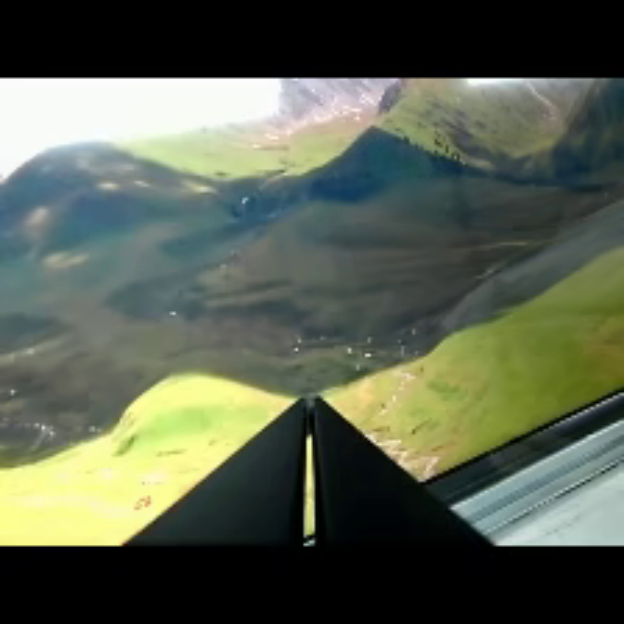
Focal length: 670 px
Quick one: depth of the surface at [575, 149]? 0.652 meters
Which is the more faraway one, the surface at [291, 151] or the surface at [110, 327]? The surface at [291, 151]
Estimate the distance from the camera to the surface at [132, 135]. 0.484 meters
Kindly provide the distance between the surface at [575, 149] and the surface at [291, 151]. 0.302 meters
